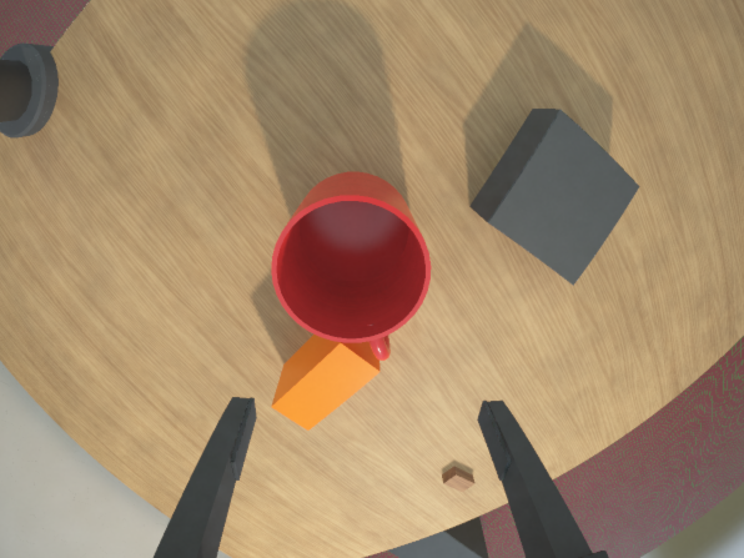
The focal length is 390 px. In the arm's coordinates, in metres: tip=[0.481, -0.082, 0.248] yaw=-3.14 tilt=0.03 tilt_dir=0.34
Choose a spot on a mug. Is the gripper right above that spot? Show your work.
Mug: pixel (352, 262)
Going straight down, the gripper lands at: (366, 243)
Error right in the image: about -0.010 m
Error up in the image: about -0.017 m
Image right, in the arm's axes = (cos(yaw), sin(yaw)) = (cos(-3.14), sin(-3.14)) = (-1.000, -0.002)
Image up, in the arm's axes = (-sin(yaw), cos(yaw)) = (0.002, -1.000)
Move = error right * image right + error up * image up = -0.010 * (-1.000, -0.002) + (-0.017) * (0.002, -1.000) = (0.010, 0.017) m
Target = tip + move = (0.481, -0.082) + (0.010, 0.017) = (0.491, -0.065) m
Distance to move = sqrt(0.010^2 + 0.017^2) = 0.01972 m
Lined up (within 0.02 m)? 0.01972 < 0.02, so yes
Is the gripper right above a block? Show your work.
Block: pixel (322, 378)
Going straight down, the gripper lands at: (366, 243)
Error right in the image: about -0.028 m
Error up in the image: about -0.088 m
Image right, in the arm's axes = (cos(yaw), sin(yaw)) = (cos(-3.14), sin(-3.14)) = (-1.000, -0.002)
Image up, in the arm's axes = (-sin(yaw), cos(yaw)) = (0.002, -1.000)
Move = error right * image right + error up * image up = -0.028 * (-1.000, -0.002) + (-0.088) * (0.002, -1.000) = (0.028, 0.088) m
Target = tip + move = (0.481, -0.082) + (0.028, 0.088) = (0.509, 0.006) m
Distance to move = sqrt(0.028^2 + 0.088^2) = 0.092 m
Lined up (within 0.02 m)? 0.092 >= 0.02, so no
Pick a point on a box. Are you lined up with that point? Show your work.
Box: pixel (556, 192)
Going straight down, the gripper lands at: (366, 243)
Error right in the image: about 0.125 m
Error up in the image: about 0.057 m
Image right, in the arm's axes = (cos(yaw), sin(yaw)) = (cos(-3.14), sin(-3.14)) = (-1.000, -0.002)
Image up, in the arm's axes = (-sin(yaw), cos(yaw)) = (0.002, -1.000)
Move = error right * image right + error up * image up = 0.125 * (-1.000, -0.002) + 0.057 * (0.002, -1.000) = (-0.125, -0.057) m
Target = tip + move = (0.481, -0.082) + (-0.125, -0.057) = (0.356, -0.139) m
Distance to move = sqrt((-0.125)^2 + (-0.057)^2) = 0.137 m
Lined up (within 0.02 m)? 0.137 >= 0.02, so no
